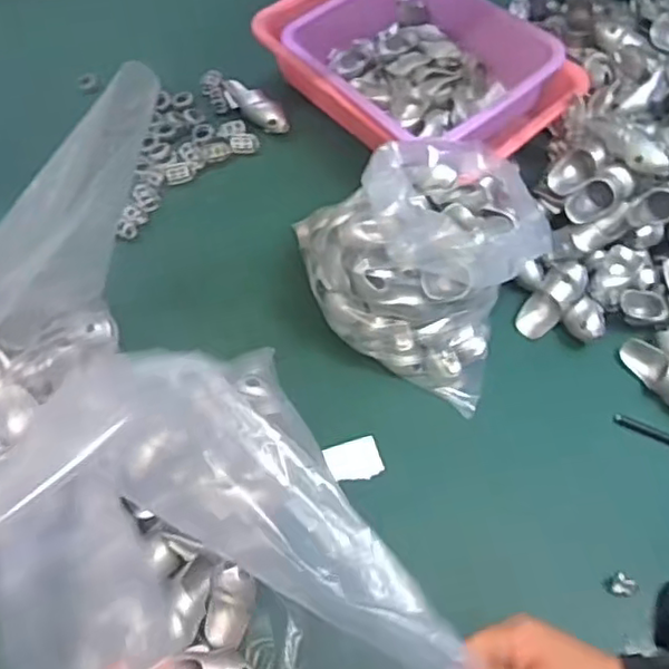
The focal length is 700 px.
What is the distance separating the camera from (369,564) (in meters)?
0.416

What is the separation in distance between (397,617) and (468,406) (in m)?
0.328

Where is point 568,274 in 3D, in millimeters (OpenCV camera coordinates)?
(241, -62, 709)

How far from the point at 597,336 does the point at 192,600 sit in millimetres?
451

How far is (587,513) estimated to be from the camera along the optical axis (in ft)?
2.400

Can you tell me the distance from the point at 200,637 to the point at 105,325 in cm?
29.5

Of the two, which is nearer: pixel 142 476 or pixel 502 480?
pixel 142 476

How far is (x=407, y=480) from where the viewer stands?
0.796 metres

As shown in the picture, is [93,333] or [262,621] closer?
[262,621]

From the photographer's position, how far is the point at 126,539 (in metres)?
0.593

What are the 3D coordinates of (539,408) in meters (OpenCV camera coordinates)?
(0.216, 0.077, 0.739)

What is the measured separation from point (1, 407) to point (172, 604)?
8.62 inches

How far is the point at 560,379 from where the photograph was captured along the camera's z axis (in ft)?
2.386

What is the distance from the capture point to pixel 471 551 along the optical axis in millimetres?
785

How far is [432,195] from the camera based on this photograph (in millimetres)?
683

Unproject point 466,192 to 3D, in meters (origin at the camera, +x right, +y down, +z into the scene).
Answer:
(0.130, -0.140, 0.673)

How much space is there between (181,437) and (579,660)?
37.3 centimetres

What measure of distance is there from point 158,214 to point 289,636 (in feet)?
1.517

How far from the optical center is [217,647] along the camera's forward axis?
0.595 meters

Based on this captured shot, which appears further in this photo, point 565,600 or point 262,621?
point 565,600

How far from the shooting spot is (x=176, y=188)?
809 millimetres

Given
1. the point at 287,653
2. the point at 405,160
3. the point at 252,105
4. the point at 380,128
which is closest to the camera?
the point at 287,653

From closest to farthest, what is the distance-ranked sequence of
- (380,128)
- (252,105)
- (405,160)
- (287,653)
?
(287,653) → (405,160) → (380,128) → (252,105)
